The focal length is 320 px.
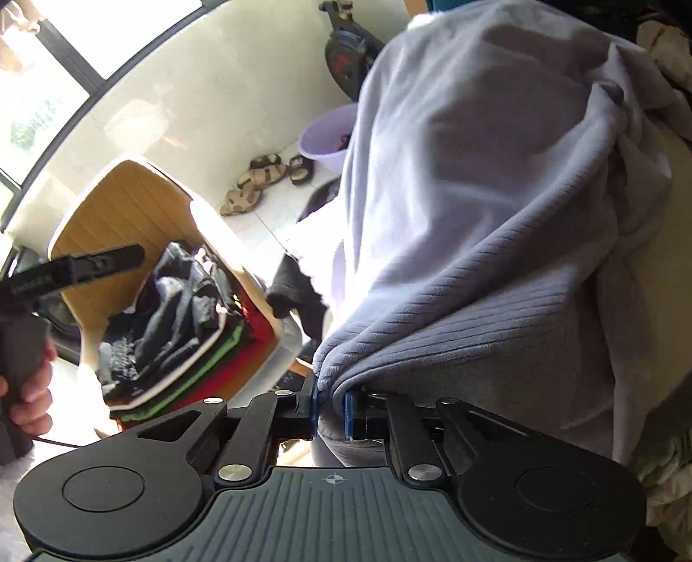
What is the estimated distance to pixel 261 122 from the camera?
1537 mm

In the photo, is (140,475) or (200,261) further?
(200,261)

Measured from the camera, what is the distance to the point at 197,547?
35 millimetres

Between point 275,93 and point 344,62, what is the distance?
429 millimetres

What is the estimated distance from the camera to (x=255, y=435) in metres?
0.070

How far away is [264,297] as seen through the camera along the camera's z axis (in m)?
0.502

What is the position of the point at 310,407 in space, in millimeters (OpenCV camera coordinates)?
(-6, 32, 94)

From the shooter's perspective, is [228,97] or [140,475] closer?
[140,475]

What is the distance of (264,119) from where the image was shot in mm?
1531

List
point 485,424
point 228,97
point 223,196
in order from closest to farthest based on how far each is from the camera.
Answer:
point 485,424 < point 228,97 < point 223,196

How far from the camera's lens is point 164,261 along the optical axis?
1.920 feet

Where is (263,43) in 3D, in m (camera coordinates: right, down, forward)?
(-0.348, -1.306, 1.223)

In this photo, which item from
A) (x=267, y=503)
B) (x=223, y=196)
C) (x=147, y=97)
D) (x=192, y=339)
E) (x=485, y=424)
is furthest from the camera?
(x=223, y=196)

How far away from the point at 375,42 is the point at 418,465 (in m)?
1.449

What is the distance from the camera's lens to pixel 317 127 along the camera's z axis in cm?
143.8

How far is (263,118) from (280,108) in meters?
0.105

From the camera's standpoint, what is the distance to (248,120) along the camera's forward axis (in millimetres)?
1494

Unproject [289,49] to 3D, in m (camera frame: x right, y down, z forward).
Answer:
(-0.218, -1.309, 1.295)

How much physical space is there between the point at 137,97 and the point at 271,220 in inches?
38.04

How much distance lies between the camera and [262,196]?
1.549 meters

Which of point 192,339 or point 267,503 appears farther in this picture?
point 192,339

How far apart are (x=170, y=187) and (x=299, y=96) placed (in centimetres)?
126.6

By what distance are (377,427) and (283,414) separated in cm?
2.7
